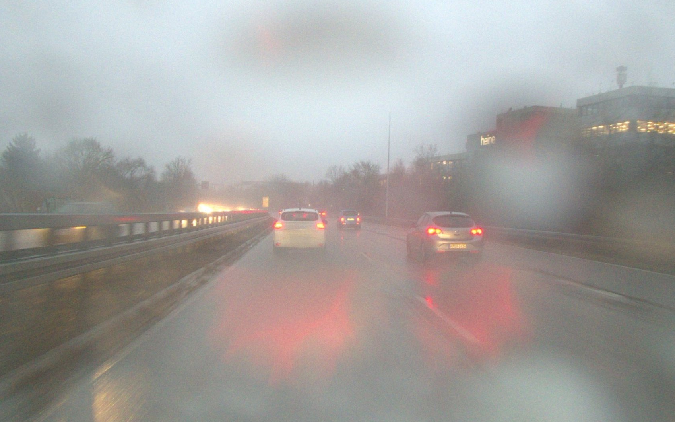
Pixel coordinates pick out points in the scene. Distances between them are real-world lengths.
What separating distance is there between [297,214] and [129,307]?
10665mm

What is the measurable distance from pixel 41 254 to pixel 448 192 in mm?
11400

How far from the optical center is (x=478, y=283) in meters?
17.7

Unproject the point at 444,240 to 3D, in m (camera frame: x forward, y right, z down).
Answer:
(17.85, 2.97, 0.79)

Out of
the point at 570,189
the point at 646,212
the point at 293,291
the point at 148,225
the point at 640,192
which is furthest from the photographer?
the point at 570,189

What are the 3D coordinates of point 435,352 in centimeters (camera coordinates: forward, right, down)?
(706, 107, 148)

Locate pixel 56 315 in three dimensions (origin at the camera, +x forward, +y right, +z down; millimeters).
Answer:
(8395, -3683, 1298)

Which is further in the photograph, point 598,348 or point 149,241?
point 149,241

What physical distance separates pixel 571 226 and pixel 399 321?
79.1 ft

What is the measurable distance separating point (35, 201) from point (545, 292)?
45277mm

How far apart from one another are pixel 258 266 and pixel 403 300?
30.1 feet

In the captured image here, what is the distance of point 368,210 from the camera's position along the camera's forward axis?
48.2 meters

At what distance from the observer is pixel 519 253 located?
17.5m

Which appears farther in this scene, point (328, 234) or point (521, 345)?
point (328, 234)

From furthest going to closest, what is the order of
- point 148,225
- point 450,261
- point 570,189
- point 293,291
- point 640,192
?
point 570,189 → point 640,192 → point 293,291 → point 450,261 → point 148,225

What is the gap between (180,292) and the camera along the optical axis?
11.6 meters

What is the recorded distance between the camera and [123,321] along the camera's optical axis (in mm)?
8406

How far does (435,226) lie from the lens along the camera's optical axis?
17956 mm

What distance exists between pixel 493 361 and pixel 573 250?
1957cm

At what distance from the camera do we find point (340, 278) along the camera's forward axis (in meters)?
19.6

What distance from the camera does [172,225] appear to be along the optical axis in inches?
676

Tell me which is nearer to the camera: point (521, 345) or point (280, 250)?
point (521, 345)

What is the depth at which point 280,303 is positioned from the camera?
19436mm
